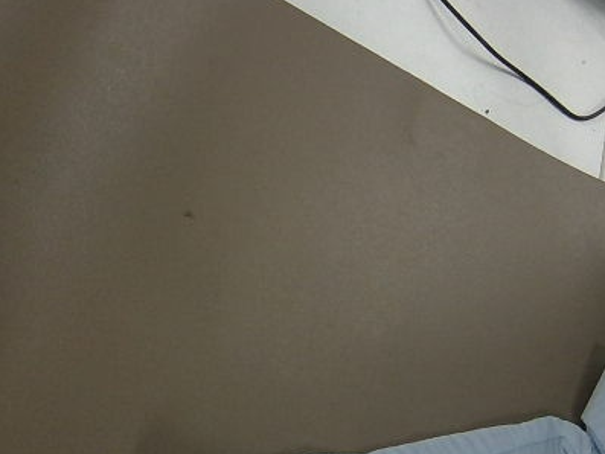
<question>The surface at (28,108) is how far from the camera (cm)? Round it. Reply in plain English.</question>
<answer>The surface at (28,108) lies at roughly 26 cm from the camera.</answer>
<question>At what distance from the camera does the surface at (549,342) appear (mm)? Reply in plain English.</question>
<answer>Seen from the camera, the surface at (549,342) lies at a depth of 329 mm.</answer>
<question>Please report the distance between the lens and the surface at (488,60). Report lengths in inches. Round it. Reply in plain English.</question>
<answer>The distance from the camera to the surface at (488,60) is 21 in.</answer>
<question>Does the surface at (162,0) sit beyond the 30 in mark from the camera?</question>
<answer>No</answer>
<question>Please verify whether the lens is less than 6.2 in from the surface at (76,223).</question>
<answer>No</answer>
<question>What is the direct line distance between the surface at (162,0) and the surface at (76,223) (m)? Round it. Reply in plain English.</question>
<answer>The estimated distance from the surface at (76,223) to the surface at (162,0) is 0.11 m.</answer>
